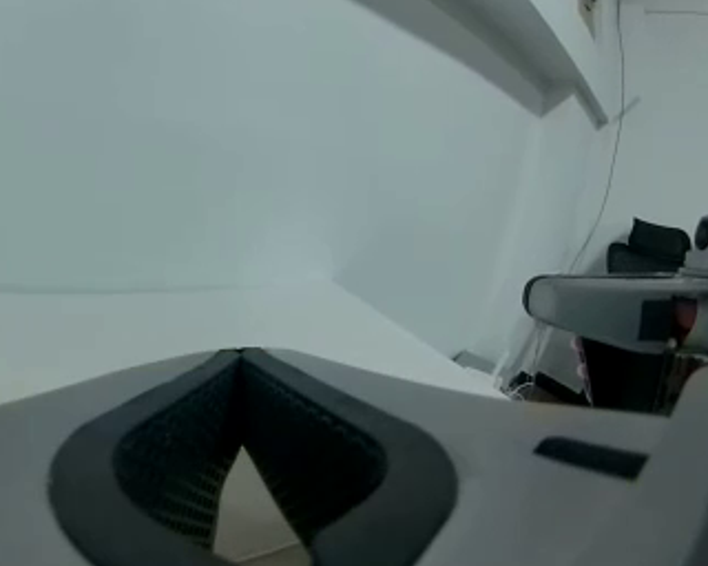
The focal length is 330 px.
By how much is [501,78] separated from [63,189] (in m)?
1.211

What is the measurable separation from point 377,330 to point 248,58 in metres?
0.495

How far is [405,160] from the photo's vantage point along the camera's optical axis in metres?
0.761

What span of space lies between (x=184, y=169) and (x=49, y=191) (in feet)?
0.654

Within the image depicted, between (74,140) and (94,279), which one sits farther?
(94,279)

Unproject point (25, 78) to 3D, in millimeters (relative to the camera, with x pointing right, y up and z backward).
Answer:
(-386, 232, -218)

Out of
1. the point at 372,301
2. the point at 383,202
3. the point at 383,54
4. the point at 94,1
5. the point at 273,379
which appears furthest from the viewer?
the point at 372,301

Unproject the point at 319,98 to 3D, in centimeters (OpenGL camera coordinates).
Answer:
(-4.6, 32.4, -53.6)

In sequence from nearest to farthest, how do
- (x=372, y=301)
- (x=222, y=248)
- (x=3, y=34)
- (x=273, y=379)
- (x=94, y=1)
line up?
(x=273, y=379) → (x=3, y=34) → (x=94, y=1) → (x=222, y=248) → (x=372, y=301)

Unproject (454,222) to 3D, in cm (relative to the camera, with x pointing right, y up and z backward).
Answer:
(30.3, 17.0, -102.4)

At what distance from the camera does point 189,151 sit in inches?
16.41

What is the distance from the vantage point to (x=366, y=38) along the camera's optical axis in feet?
1.816

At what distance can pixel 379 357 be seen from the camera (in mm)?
524

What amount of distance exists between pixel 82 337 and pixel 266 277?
347mm

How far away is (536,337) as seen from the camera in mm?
1994

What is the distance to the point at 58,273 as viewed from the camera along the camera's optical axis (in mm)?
357

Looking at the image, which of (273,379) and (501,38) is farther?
(501,38)

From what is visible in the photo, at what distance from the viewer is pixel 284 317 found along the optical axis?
1.779ft

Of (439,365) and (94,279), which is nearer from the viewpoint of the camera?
(94,279)

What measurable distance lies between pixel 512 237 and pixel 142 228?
4.588ft

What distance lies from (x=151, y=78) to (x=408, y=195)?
0.629 m

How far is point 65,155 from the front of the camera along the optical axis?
0.298 meters

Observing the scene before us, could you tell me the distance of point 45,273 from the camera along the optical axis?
0.343m
